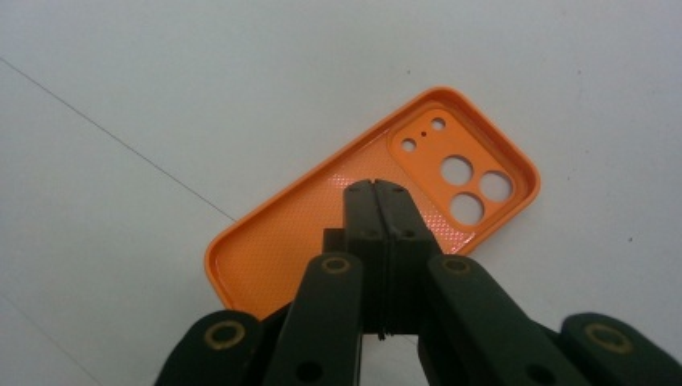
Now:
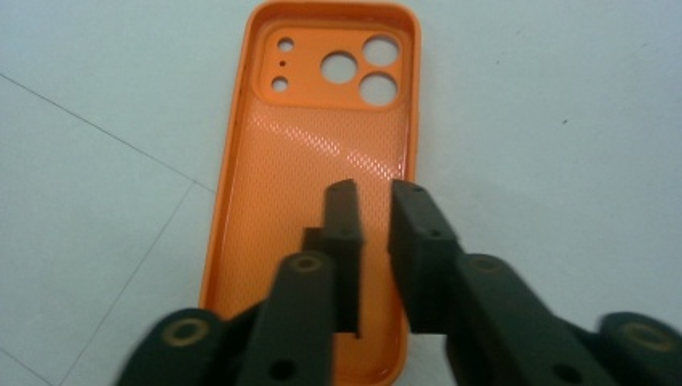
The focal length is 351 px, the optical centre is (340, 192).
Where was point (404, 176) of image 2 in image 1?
hidden
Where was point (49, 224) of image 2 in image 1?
[165, 290]
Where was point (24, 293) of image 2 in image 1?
[142, 353]
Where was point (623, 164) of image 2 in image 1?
out of view
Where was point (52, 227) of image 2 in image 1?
[167, 293]
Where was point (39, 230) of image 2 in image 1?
[156, 295]
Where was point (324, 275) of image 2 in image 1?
on the gripper
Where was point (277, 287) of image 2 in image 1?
on the gripper
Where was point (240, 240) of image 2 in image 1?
hidden
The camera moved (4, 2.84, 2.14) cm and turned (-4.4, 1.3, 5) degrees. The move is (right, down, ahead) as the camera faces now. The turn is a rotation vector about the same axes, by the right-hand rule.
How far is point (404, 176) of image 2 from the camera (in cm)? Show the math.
In image 1: hidden, so can't triangulate
Depth by eye ≈ 14.5 cm
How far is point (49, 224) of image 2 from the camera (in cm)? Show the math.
In image 1: (165, 290)
Lens distortion: small
Without the rotation = (165, 290) rotated by (4.4, -1.3, -5) degrees = (167, 277)
Disparity in x = 167 − 49 = 118 px
Pixels from centre = 167 − 340 = -173 px
Depth = (focal length × move right − pixels from centre × move ahead) ÷ disparity = (351 × 4 − (-173) × 2.14) ÷ 118 = (1404 − (-370.22)) ÷ 118 = 1774.22 ÷ 118 = 15.0 cm
